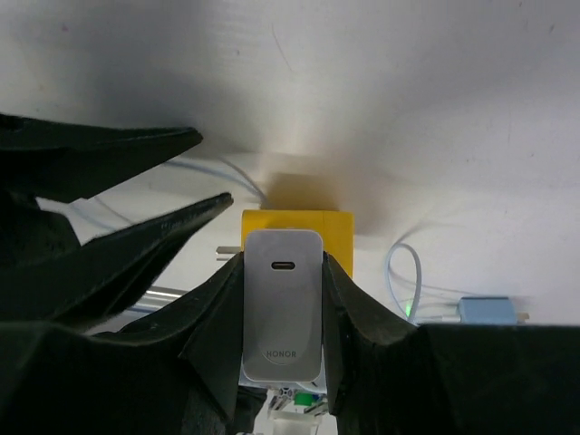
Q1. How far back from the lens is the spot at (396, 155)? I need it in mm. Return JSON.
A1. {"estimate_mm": 187}

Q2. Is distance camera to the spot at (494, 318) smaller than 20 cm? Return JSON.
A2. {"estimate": false}

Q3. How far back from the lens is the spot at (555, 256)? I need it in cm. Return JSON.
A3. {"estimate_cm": 25.4}

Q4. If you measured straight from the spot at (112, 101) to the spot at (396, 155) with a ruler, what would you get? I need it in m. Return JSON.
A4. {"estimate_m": 0.146}

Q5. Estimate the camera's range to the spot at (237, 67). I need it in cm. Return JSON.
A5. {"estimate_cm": 15.3}

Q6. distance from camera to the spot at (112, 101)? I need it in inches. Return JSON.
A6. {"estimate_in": 6.9}

